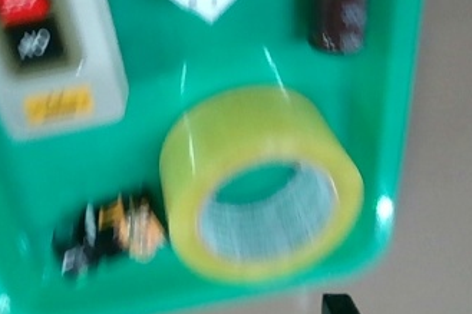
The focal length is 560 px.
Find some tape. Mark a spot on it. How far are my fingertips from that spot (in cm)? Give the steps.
Where the fingertips would meet: pixel (160, 306), depth ≈ 16.4 cm
Tape: pixel (274, 234), depth ≈ 34.8 cm
Forward = object depth − fingertip depth = 34.8 − 16.4 = 18.4 cm
Right of the fingertips ≈ 6.0 cm
Down from the fingertips ≈ 2.4 cm
Straight-line distance = √(forward² + right² + down²) = √(18.4² + 6.0² + 2.4²) = 19.5 cm
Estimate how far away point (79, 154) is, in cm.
33.1
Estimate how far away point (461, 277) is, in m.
0.462
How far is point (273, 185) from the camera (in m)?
0.369
